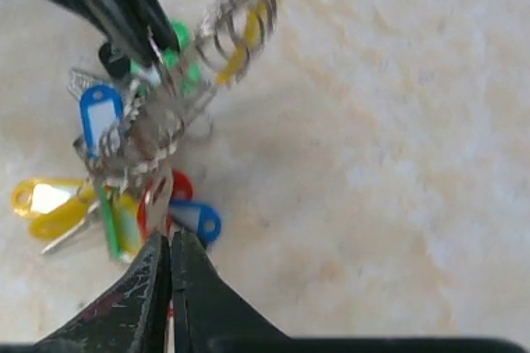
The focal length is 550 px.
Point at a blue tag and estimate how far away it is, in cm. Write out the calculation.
Position in the image: (200, 218)
Edges: (177, 199), (218, 233)
Size in pixels = sqrt((218 - 177)^2 + (233 - 199)^2) = 53 px
Physical size: about 2.7 cm
Distance from the camera = focal length * physical size / size in pixels = 550 * 2.7 / 53 = 28.0 cm
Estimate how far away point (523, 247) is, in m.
0.28
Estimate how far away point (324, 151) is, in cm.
30.0
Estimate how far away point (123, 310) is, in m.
0.09
